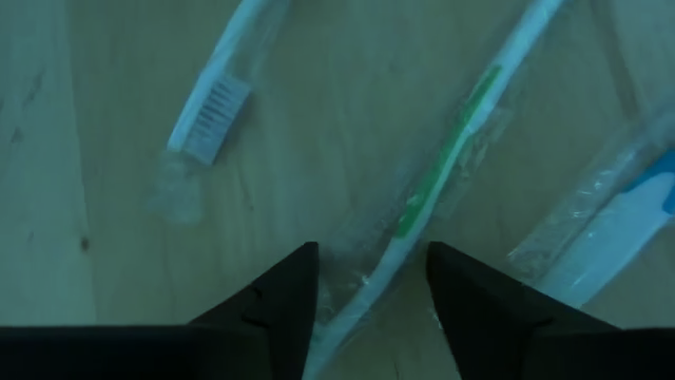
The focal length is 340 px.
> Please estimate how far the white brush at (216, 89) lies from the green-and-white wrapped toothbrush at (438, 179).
Roughly 7.3 centimeters.
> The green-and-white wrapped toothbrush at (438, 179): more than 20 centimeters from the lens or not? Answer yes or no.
No.
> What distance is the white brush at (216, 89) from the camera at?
Roughly 10.5 centimeters.
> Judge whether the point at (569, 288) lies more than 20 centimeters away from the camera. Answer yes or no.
No.
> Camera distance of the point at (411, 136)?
Roughly 10.6 centimeters.
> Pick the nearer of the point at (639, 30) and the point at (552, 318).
The point at (552, 318).
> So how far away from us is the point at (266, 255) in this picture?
Roughly 10.5 centimeters.
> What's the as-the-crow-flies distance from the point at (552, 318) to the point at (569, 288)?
Roughly 4.3 centimeters.
